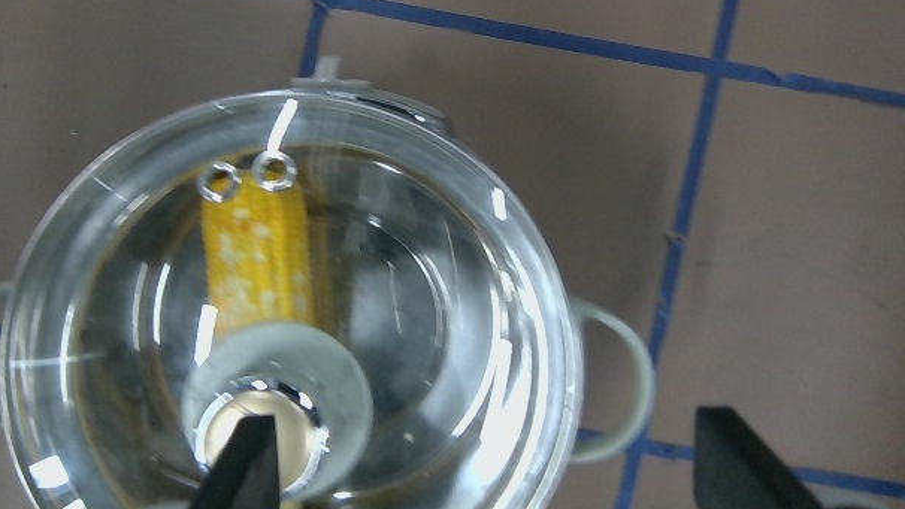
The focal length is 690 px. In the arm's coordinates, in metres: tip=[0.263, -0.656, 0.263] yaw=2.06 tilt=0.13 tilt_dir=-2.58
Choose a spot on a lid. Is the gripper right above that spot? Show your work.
Lid: pixel (296, 254)
Where the gripper would land: (458, 290)
Offset right in the image ~ -0.081 m
Offset up in the image ~ 0.025 m
Image right, in the arm's axes = (cos(yaw), sin(yaw)) = (cos(2.06), sin(2.06)) = (-0.470, 0.883)
Image up, in the arm's axes = (-sin(yaw), cos(yaw)) = (-0.883, -0.470)
Move = offset right * image right + offset up * image up = -0.081 * (-0.470, 0.883) + 0.025 * (-0.883, -0.470) = (0.016, -0.083) m
Target = tip + move = (0.263, -0.656) + (0.016, -0.083) = (0.279, -0.739) m
Length of the move = sqrt(0.016**2 + (-0.083)**2) = 0.085 m
Lined up (within 0.02 m)? 0.085 >= 0.02, so no
